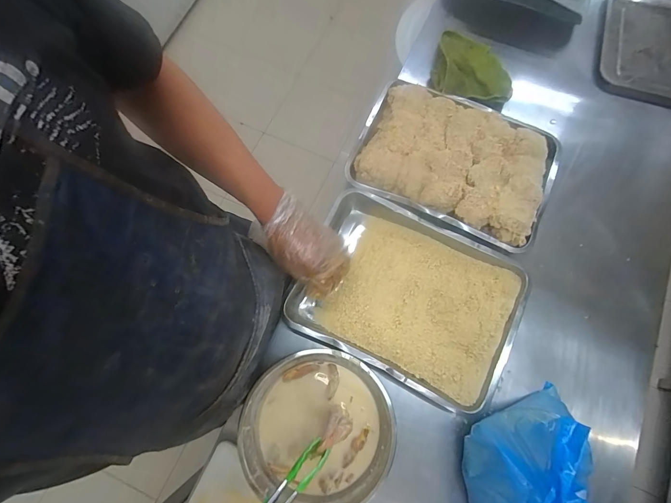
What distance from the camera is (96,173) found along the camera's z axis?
207mm

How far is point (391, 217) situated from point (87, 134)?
1.639 feet

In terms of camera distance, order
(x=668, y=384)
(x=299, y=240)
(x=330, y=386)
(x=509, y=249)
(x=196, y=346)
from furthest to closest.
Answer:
(x=668, y=384)
(x=509, y=249)
(x=330, y=386)
(x=299, y=240)
(x=196, y=346)

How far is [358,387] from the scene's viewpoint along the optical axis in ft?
1.79

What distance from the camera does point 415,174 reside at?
617mm

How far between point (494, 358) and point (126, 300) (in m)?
0.54

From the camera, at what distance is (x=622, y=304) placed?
0.61m

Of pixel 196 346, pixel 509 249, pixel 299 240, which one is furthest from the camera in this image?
pixel 509 249

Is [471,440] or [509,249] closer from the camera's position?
[471,440]

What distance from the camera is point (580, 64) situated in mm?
770

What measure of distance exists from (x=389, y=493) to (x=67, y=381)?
0.53 meters

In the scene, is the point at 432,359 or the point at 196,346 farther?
the point at 432,359

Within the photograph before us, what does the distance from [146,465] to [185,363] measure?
1.35 meters

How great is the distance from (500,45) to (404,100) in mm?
335

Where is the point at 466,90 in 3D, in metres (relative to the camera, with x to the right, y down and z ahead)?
(0.295, -0.360, 0.735)

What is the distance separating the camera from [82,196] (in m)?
0.20

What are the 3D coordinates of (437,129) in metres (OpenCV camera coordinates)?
(0.210, -0.248, 0.669)

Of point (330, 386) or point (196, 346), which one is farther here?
point (330, 386)

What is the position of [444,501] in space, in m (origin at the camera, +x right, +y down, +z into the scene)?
(0.182, 0.415, 0.535)

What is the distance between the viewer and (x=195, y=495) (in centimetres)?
49.7

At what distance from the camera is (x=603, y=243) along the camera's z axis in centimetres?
64.8

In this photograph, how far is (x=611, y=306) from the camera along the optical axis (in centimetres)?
61.1

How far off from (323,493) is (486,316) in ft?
1.29
